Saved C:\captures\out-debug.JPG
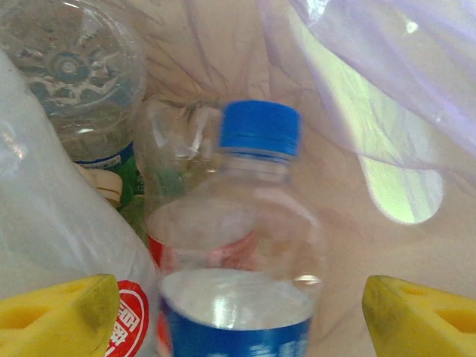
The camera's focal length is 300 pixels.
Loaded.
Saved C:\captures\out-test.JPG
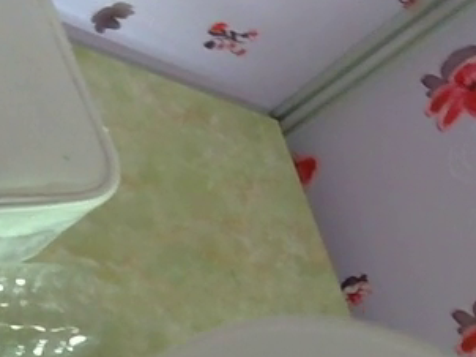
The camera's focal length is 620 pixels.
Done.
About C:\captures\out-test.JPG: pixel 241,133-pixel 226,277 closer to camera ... pixel 226,277
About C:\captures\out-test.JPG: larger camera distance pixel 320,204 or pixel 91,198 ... pixel 320,204
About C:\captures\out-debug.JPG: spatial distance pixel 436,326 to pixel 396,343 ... 1.7 cm
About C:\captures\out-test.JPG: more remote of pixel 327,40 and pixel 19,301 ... pixel 327,40
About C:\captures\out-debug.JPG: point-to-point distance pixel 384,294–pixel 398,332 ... 1.0 cm
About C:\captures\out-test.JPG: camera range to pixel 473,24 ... 72.3 cm
